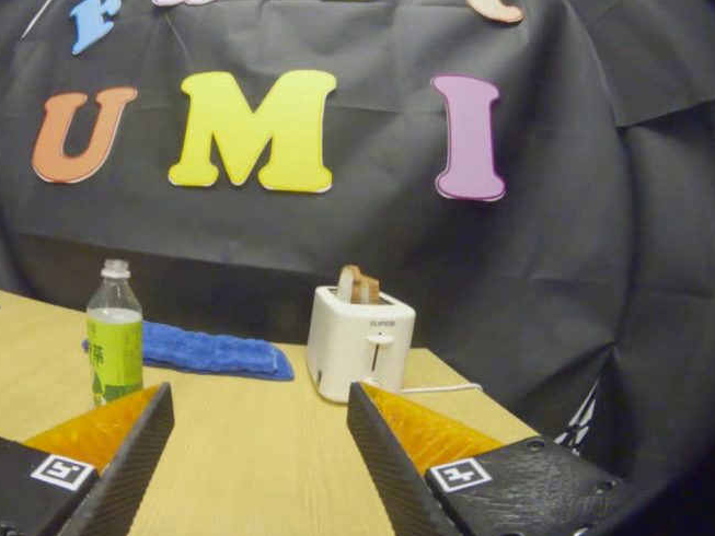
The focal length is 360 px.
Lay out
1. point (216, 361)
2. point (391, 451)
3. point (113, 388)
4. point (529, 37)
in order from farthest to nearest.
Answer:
point (529, 37), point (216, 361), point (113, 388), point (391, 451)

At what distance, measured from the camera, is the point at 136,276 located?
0.68 m

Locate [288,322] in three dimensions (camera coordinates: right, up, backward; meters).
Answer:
(-0.141, -0.131, -0.726)

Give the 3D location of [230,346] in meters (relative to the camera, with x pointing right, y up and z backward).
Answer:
(-0.227, -0.170, -0.611)

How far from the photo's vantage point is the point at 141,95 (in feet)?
2.19

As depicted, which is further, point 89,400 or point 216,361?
point 216,361

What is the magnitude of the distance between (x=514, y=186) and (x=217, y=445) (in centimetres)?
72.3

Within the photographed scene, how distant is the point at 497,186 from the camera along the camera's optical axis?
2.209ft

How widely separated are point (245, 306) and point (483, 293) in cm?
50.1

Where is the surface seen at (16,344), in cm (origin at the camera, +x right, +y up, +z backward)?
(-56.3, -17.7, -37.9)

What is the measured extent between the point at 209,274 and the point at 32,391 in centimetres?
45.5

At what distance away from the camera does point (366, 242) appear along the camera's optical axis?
2.288ft

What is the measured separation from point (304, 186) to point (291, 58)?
365 millimetres

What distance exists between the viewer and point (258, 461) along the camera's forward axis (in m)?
0.32

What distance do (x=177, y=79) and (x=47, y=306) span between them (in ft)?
2.42

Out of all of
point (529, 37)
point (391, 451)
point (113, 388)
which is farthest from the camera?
point (529, 37)

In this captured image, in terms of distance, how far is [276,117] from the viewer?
677mm

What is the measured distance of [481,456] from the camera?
8.3cm

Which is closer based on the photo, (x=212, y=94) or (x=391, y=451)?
(x=391, y=451)

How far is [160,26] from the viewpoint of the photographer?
654 millimetres

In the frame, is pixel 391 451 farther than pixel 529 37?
No

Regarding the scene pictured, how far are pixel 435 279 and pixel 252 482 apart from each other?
54.9 cm

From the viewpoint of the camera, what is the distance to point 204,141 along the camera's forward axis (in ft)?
2.21
